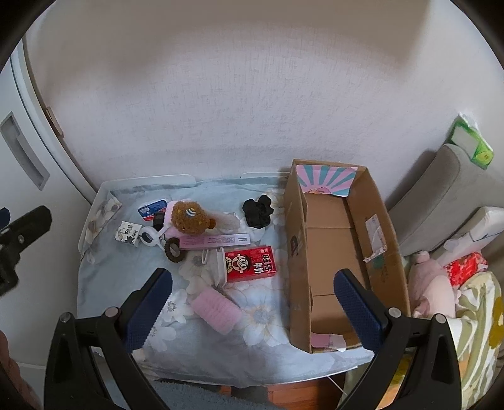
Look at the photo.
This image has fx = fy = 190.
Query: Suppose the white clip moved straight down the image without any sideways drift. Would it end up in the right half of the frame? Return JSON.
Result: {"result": "no"}
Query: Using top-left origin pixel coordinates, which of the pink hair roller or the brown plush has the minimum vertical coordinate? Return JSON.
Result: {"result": "the brown plush"}
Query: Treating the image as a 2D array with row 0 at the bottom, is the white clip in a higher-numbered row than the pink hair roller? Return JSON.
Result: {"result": "yes"}
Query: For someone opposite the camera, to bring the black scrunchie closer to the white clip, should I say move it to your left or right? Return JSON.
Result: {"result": "right"}
